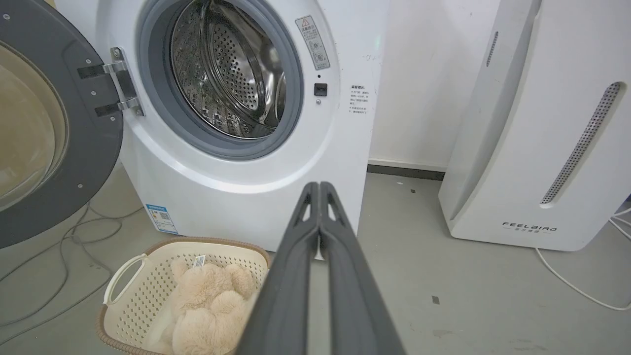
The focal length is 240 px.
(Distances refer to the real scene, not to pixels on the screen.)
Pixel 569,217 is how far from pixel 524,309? 26.9 cm
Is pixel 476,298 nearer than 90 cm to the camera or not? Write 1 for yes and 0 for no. 1
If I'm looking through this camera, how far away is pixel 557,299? 57.7 cm
